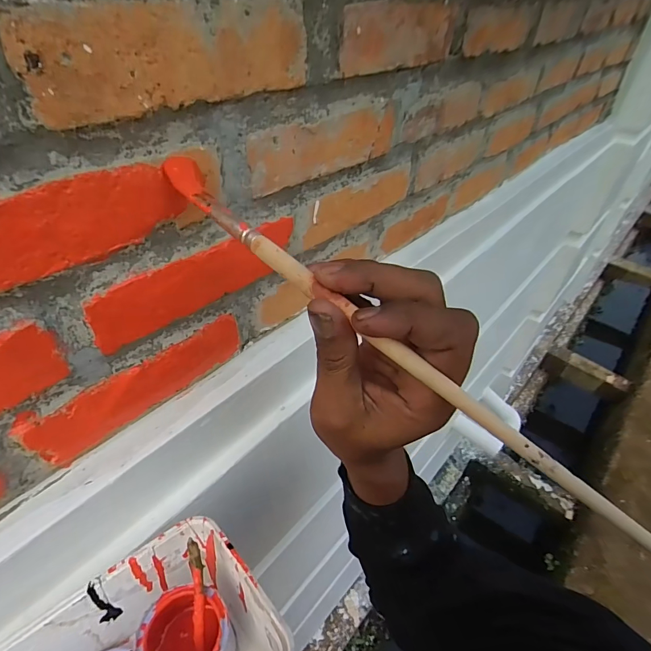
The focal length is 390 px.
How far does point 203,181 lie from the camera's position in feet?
0.80

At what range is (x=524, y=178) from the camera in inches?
27.79

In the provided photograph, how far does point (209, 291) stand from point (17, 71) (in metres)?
0.15

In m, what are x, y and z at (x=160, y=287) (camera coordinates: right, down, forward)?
(-0.106, -0.022, 0.247)

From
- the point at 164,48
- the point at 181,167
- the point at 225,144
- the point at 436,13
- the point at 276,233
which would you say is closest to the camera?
the point at 164,48

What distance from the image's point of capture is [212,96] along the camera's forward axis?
0.23m

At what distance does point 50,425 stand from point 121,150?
0.17 metres

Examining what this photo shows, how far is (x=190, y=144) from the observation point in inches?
9.11

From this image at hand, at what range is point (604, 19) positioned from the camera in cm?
69.9

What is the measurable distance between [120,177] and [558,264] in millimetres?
1324

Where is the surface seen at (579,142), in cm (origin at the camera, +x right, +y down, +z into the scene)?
(55.4, -39.1, 91.9)

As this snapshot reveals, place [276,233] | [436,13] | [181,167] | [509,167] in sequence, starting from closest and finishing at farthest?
[181,167] < [276,233] < [436,13] < [509,167]

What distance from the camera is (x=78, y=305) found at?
216mm

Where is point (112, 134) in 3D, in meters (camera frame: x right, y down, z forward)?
(-0.105, -0.092, 0.198)

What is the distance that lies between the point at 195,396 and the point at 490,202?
54.6 centimetres

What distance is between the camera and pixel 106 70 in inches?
7.20

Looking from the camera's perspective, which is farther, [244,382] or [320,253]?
[320,253]

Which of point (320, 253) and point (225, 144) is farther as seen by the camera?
point (320, 253)

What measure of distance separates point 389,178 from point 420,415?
27.9 cm

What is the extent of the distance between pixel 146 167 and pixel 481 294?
981mm

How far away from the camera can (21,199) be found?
177 mm

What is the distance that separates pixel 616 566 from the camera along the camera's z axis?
4.171 ft

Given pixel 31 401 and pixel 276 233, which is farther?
pixel 276 233
